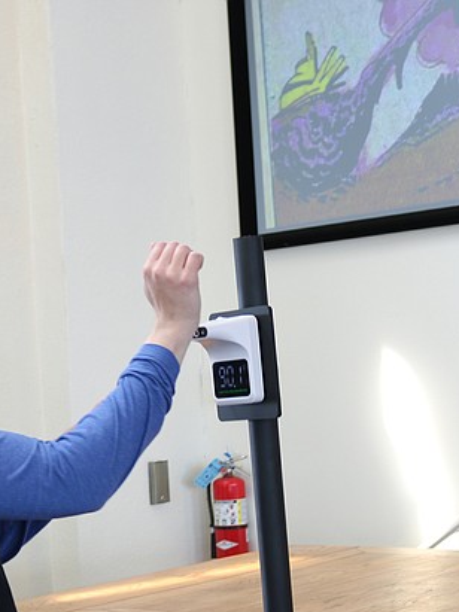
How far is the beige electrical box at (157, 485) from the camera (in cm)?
394.1
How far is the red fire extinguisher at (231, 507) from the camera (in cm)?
396.8
